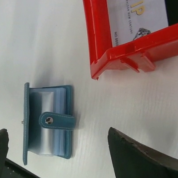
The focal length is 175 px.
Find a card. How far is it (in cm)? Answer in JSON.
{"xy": [139, 18], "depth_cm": 17.5}
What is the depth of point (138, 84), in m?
0.20
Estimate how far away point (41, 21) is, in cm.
28.5
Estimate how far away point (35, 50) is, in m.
0.29
